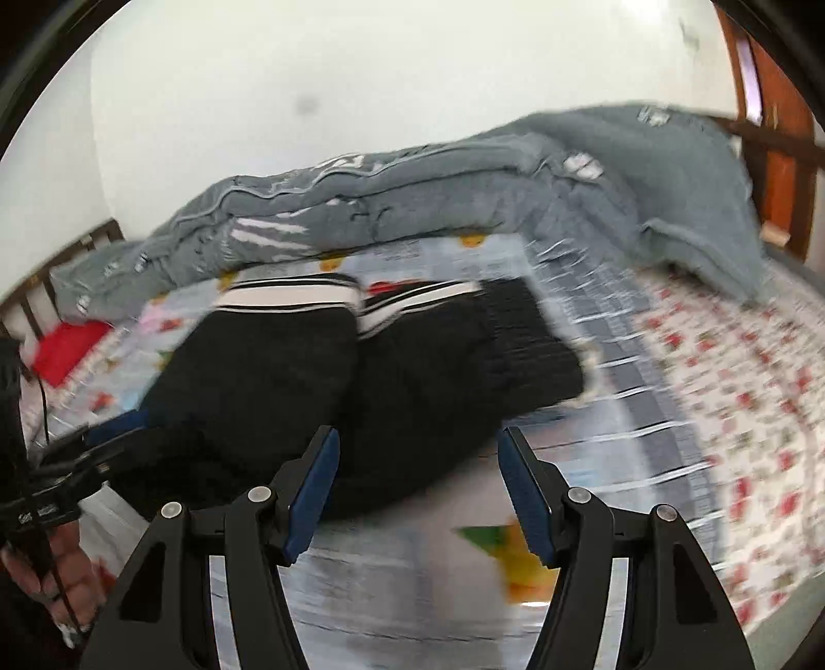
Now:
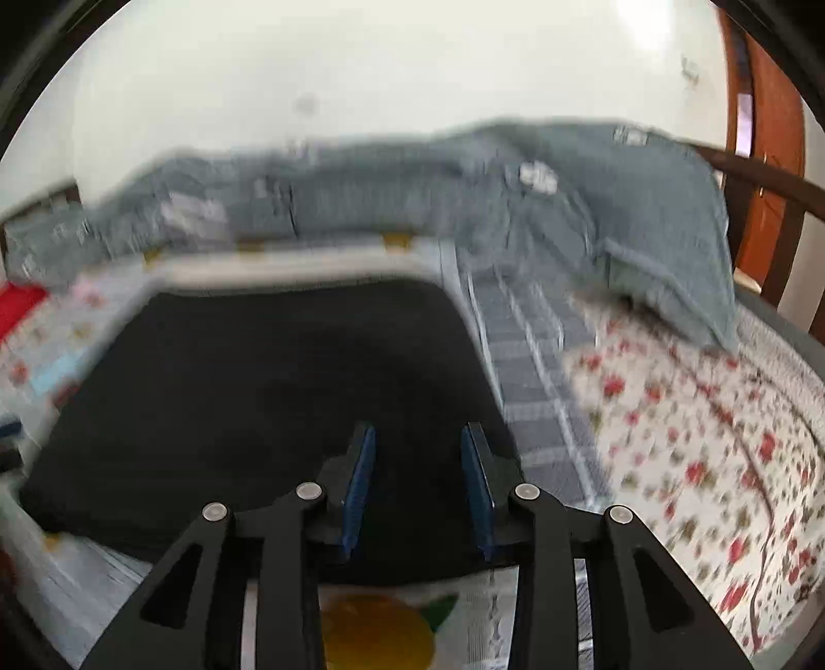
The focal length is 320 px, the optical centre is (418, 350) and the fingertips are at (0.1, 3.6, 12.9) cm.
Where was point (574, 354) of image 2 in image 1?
[639, 317]
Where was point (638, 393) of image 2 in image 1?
[692, 344]
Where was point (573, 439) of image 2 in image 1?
[650, 380]
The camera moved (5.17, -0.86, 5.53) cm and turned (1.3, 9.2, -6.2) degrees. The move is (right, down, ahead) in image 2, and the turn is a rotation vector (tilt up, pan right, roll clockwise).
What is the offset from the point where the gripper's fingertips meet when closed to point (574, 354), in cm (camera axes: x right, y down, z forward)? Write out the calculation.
Match in image 1: (639, 317)
Lens distortion: too large to triangulate
Depth by eye ≈ 26.1 cm
Right of the camera ≈ 14.0 cm
Down from the camera ≈ 0.4 cm
From the fingertips = (right, down, depth) − fingertips = (14.0, 0.4, 26.1) − (0.1, 3.6, 12.9) = (13.9, -3.2, 13.2) cm
If I closed now, would that point be between the fingertips? no
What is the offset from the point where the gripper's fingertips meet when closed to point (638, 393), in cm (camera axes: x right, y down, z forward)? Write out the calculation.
Match in image 1: (692, 344)
Lens distortion: too large to triangulate
Depth by eye ≈ 22.3 cm
Right of the camera ≈ 18.7 cm
Down from the camera ≈ 3.6 cm
From the fingertips = (right, down, depth) − fingertips = (18.7, 3.6, 22.3) − (0.1, 3.6, 12.9) = (18.6, 0.0, 9.4) cm
If I closed now, would that point be between the fingertips? no
